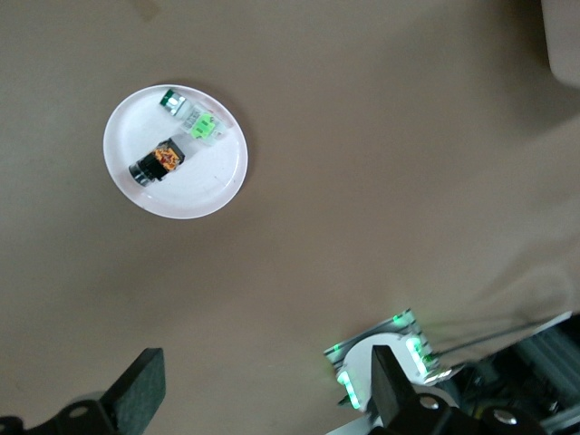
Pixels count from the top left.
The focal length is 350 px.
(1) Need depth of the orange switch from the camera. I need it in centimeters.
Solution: About 45.4 cm.
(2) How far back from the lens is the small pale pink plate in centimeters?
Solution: About 51.2 cm.
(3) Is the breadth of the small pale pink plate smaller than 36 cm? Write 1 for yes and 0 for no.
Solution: 1
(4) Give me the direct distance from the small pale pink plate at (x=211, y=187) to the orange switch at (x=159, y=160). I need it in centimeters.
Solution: About 8.4 cm.
